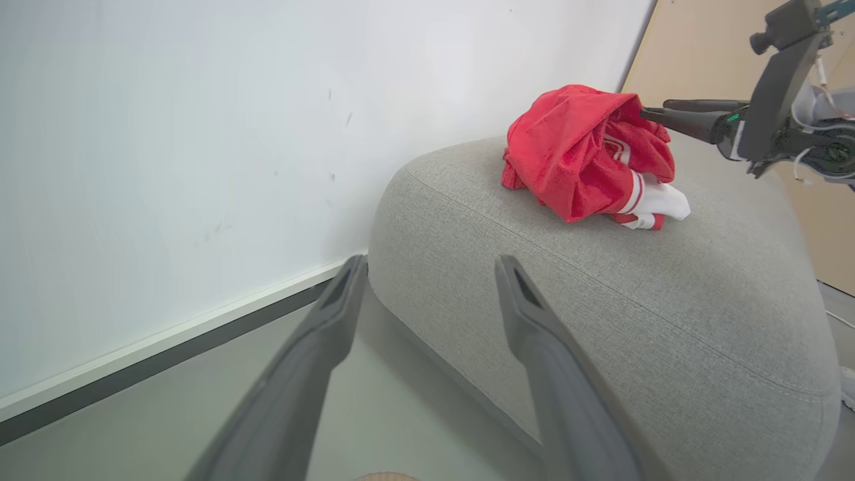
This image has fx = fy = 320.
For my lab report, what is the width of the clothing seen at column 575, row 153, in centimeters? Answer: roughly 17.6 cm
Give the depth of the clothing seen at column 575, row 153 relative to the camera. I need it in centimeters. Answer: roughly 31.4 cm
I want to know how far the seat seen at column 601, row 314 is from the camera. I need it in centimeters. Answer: roughly 30.5 cm
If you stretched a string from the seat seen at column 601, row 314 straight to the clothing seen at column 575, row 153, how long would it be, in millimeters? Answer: roughly 158 mm
